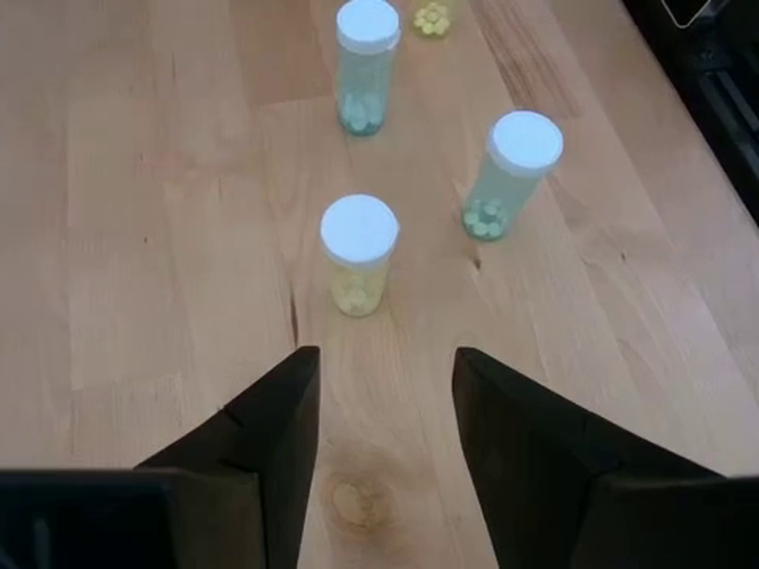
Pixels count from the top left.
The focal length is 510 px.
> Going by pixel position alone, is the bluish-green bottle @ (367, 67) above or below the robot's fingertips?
above
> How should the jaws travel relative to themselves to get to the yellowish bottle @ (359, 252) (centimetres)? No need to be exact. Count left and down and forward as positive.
(0, -1, 8)
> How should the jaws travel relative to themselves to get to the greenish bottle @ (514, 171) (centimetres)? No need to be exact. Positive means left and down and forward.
(-6, -3, 10)
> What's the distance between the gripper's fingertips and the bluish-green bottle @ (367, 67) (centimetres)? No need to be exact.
17
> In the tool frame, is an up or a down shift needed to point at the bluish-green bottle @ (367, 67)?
up
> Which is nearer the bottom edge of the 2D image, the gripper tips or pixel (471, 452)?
pixel (471, 452)
